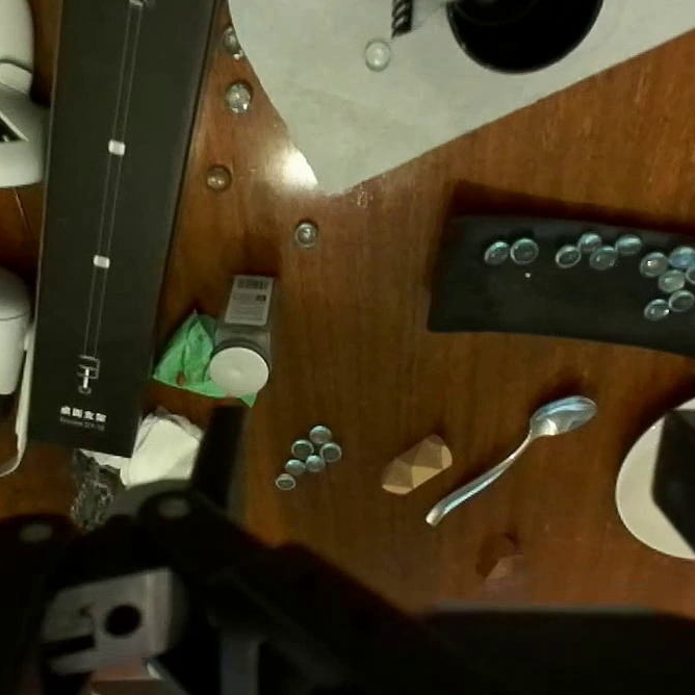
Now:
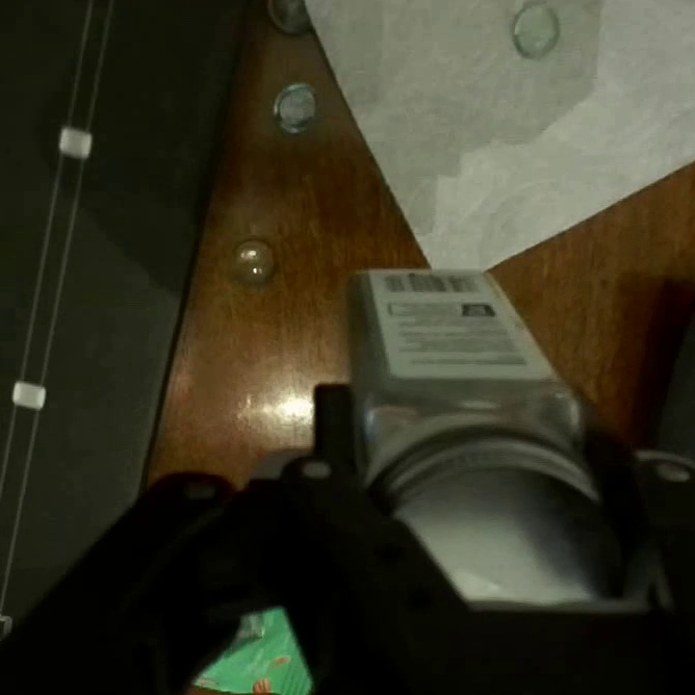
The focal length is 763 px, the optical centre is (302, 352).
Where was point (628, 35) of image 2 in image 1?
[433, 58]
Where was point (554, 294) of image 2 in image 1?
[389, 201]
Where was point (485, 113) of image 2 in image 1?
[348, 101]
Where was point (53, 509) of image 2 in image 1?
[116, 313]
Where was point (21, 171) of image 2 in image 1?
[90, 158]
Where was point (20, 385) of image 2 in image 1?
[97, 257]
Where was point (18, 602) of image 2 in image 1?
[102, 355]
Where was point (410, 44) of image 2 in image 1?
[303, 61]
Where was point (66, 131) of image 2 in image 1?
[111, 142]
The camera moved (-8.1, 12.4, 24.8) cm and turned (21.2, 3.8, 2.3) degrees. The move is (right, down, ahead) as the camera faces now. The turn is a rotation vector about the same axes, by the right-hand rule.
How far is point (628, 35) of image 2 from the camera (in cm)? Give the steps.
Match in image 1: (433, 58)
Lens distortion: small
Without the rotation = (433, 58) rotated by (-21.2, -3.8, -2.3) degrees = (368, 351)
Disparity in y = 351 - 35 = 316 px
Pixels from centre = 351 - 352 = -1 px
Depth = (focal length * move down - pixels from centre * move ahead) / disparity = (763 * 12.4 - (-1) * 24.8) / 316 = (9461.2 - (-24.8)) / 316 = 9486 / 316 = 30.0 cm
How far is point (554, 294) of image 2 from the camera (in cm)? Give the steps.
Match in image 1: (389, 201)
Lens distortion: small
Without the rotation = (389, 201) rotated by (-21.2, -3.8, -2.3) degrees = (337, 484)
Disparity in x = 337 - 554 = -217 px
Pixels from centre = 337 - 302 = 35 px
Depth = (focal length * move right - pixels from centre * move ahead) / disparity = (763 * (-8.1) - 35 * 24.8) / (-217) = (-6180.3 - 868) / (-217) = -7048.3 / (-217) = 32.5 cm
